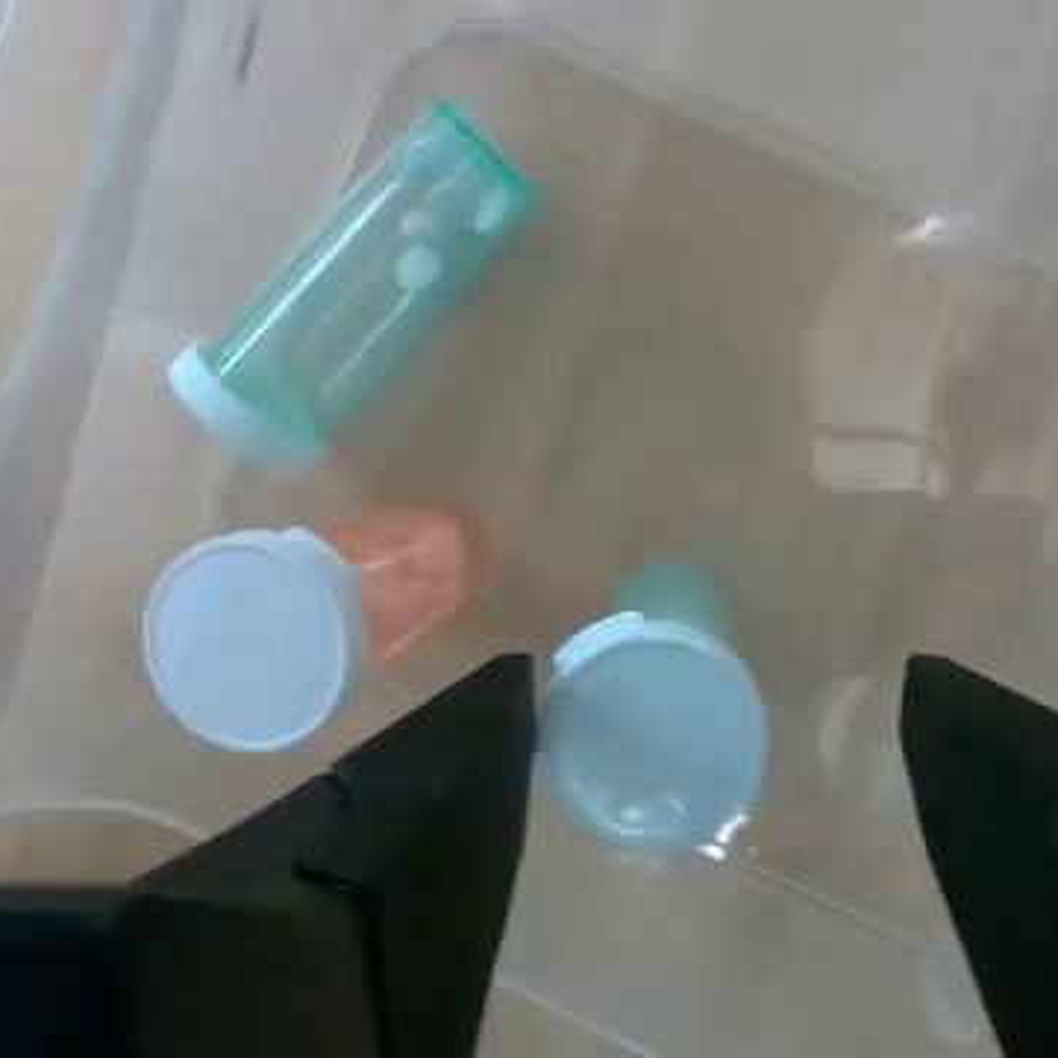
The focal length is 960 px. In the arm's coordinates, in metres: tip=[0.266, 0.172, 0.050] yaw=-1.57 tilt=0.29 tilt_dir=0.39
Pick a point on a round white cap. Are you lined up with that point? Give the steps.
Round white cap: pixel (280, 454)
Spot straight below the gripper: (737, 702)
Error right in the image ≈ -0.078 m
Error up in the image ≈ 0.029 m
Image right, in the arm's axes = (cos(yaw), sin(yaw)) = (cos(-1.57), sin(-1.57)) = (0.001, -1.000)
Image up, in the arm's axes = (-sin(yaw), cos(yaw)) = (1.000, 0.001)
Move = error right × image right + error up × image up = -0.078 × (0.001, -1.000) + 0.029 × (1.000, 0.001) = (0.029, 0.078) m
New position = tip + move = (0.266, 0.172) + (0.029, 0.078) = (0.295, 0.250) m
Distance to move = √(0.029² + 0.078²) = 0.083 m
Lined up (within 0.02 m)? 0.083 ≥ 0.02, so no
